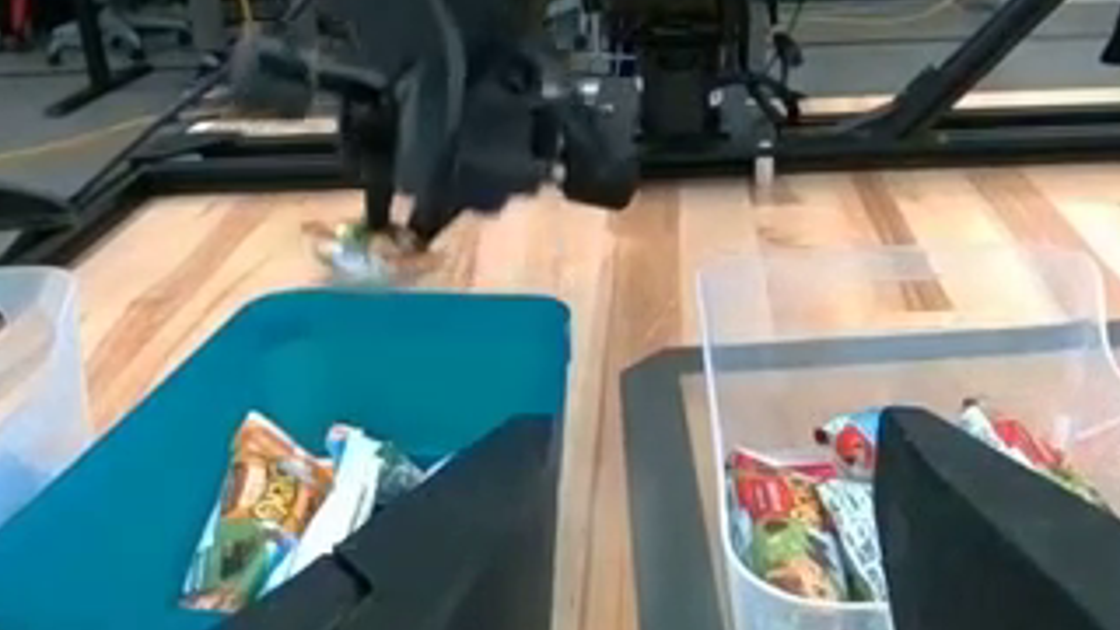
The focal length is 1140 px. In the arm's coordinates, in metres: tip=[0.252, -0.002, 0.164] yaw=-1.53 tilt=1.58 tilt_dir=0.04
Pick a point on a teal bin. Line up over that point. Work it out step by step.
Teal bin: pixel (421, 365)
Where the gripper would land: below the image
Offset right in the image ≈ -0.095 m
Offset up in the image ≈ 0.302 m
Image right, in the arm's axes = (cos(yaw), sin(yaw)) = (cos(-1.53), sin(-1.53)) = (0.041, -0.999)
Image up, in the arm's axes = (-sin(yaw), cos(yaw)) = (0.999, 0.041)
Move = offset right × image right + offset up × image up = -0.095 × (0.041, -0.999) + 0.302 × (0.999, 0.041) = (0.298, 0.107) m
Goal = tip + move = (0.252, -0.002) + (0.298, 0.107) = (0.550, 0.105) m
Distance to move = √(0.298² + 0.107²) = 0.317 m
Lined up already (within 0.02 m)? 0.317 ≥ 0.02, so no
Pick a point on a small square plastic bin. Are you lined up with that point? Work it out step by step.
Small square plastic bin: pixel (848, 330)
Where the gripper would land: below the image
Offset right in the image ≈ 0.084 m
Offset up in the image ≈ 0.381 m
Image right, in the arm's axes = (cos(yaw), sin(yaw)) = (cos(-1.53), sin(-1.53)) = (0.041, -0.999)
Image up, in the arm's axes = (-sin(yaw), cos(yaw)) = (0.999, 0.041)
Move = offset right × image right + offset up × image up = 0.084 × (0.041, -0.999) + 0.381 × (0.999, 0.041) = (0.384, -0.068) m
Goal = tip + move = (0.252, -0.002) + (0.384, -0.068) = (0.636, -0.070) m
Distance to move = √(0.384² + (-0.068)²) = 0.390 m
Lined up (within 0.02 m)? 0.390 ≥ 0.02, so no
